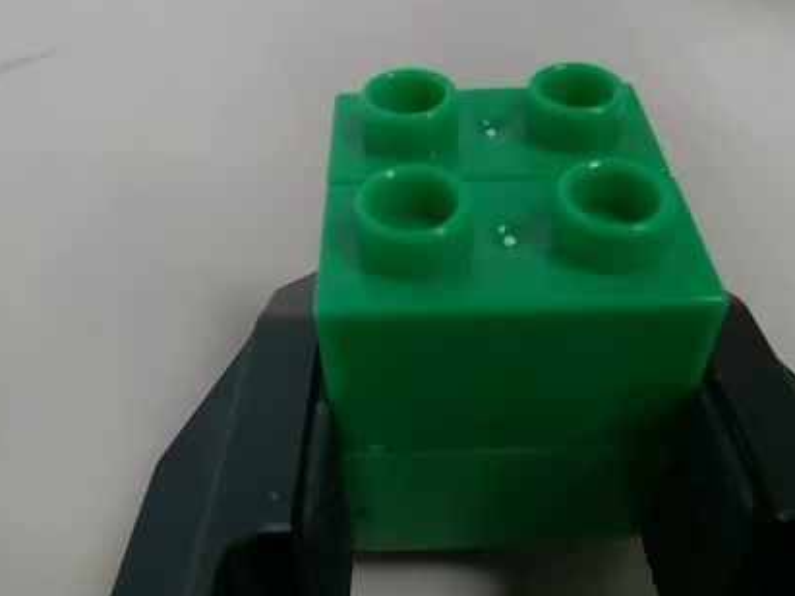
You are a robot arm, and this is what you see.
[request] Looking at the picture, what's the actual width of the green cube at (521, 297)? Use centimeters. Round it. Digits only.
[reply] 3
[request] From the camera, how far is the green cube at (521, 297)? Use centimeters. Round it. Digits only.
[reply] 6
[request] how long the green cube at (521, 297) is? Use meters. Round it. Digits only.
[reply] 0.05
